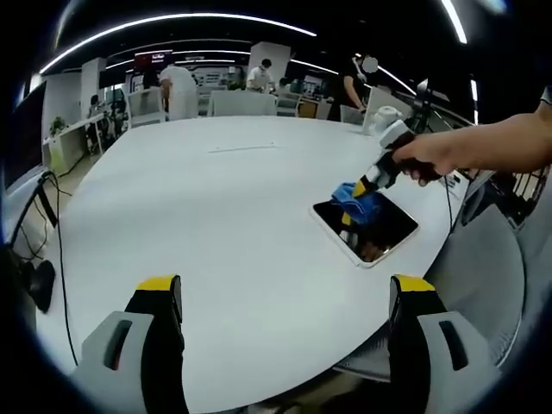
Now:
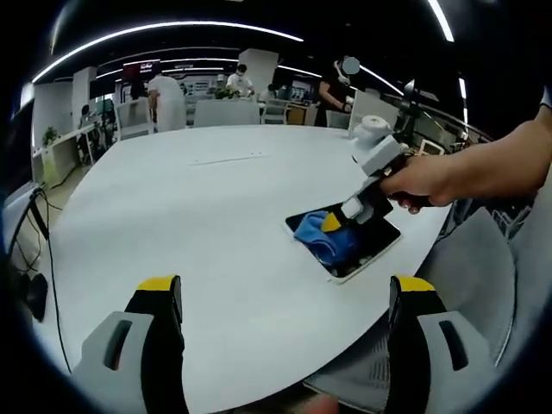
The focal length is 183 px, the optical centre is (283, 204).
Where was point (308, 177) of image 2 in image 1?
[327, 168]
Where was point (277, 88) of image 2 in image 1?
[289, 82]
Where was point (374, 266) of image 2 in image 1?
[394, 255]
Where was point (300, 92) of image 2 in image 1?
[311, 87]
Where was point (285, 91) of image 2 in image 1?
[296, 85]
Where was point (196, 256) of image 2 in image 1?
[219, 239]
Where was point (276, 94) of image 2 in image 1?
[288, 88]
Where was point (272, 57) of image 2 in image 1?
[284, 51]
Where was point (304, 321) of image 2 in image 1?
[331, 305]
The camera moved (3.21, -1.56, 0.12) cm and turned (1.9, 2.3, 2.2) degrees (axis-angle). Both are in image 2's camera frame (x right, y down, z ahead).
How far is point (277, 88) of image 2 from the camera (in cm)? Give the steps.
Match in image 1: (289, 82)
Lens distortion: too large to triangulate
Depth by eye ~ 367.0 cm
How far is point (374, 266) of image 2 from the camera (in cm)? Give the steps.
Match in image 1: (394, 255)
Lens distortion: too large to triangulate
Depth by eye ~ 28.3 cm
